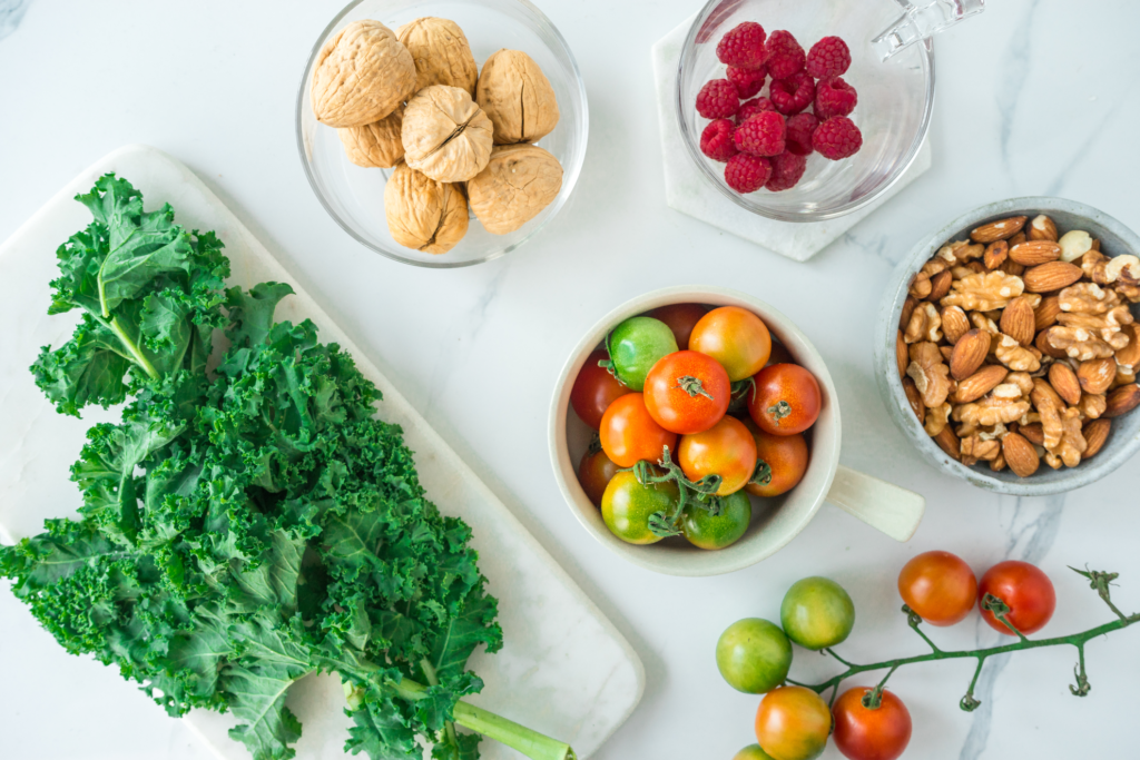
Query: Looking at the picture, what's the actual width of the raspberry pile at (780, 110)?
Result: 6.4 centimeters
Query: Looking at the picture, what's the actual width of the whole walnut at (362, 76)?
Result: 3.5 centimeters
Query: Looking at the picture, what's the actual width of the yellow-orange tomato at (733, 341)?
Result: 2.9 centimeters
Query: Looking at the picture, what's the actual width of the hexagonal marble coaster?
Result: 10.1 centimeters
Query: Looking at the picture, what's the actual width of the nut pile at (440, 127)?
Result: 10.3 centimeters
Query: Looking at the picture, what's the actual width of the bowl of cherry tomato at (704, 434)?
Result: 10.6 centimeters
Query: Estimate how far the yellow-orange tomato at (733, 341) lies from the nut pile at (440, 127) in the physical scene.
Result: 13.1 centimeters
